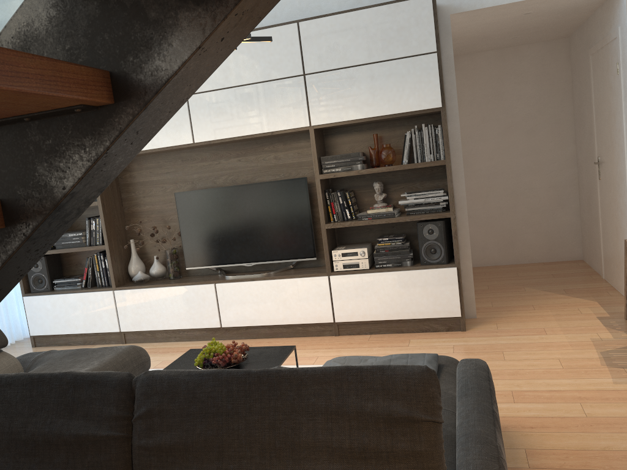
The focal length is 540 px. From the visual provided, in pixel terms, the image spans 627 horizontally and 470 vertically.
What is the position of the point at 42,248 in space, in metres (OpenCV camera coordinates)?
(-0.51, 0.03, 1.01)

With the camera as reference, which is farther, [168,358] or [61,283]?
[61,283]

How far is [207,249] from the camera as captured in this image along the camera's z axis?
15.7 ft

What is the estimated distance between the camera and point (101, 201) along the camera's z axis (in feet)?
15.7

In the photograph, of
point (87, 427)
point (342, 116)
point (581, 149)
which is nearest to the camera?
point (87, 427)

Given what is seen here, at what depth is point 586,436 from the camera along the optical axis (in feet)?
8.24

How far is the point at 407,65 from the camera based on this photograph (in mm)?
3945

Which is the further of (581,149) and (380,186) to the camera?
(581,149)

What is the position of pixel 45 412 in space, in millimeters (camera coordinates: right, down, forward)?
(-595, 393, 1204)

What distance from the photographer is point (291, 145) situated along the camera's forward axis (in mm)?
4594

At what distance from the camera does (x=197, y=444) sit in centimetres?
109

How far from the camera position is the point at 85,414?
3.85 ft

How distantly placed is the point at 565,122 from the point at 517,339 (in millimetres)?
3084

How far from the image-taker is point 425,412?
983mm

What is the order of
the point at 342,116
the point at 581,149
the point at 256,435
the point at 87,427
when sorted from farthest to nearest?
the point at 581,149
the point at 342,116
the point at 87,427
the point at 256,435

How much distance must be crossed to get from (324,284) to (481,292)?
1.74 meters

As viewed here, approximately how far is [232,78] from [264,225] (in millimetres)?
1221

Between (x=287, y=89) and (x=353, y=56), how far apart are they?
56 cm

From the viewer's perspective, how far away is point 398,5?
12.8 ft

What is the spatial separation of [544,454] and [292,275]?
244 cm

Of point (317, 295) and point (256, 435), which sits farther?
point (317, 295)

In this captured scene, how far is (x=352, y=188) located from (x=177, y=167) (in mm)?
1610

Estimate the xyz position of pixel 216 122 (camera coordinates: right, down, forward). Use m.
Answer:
(-0.78, -0.91, 4.38)
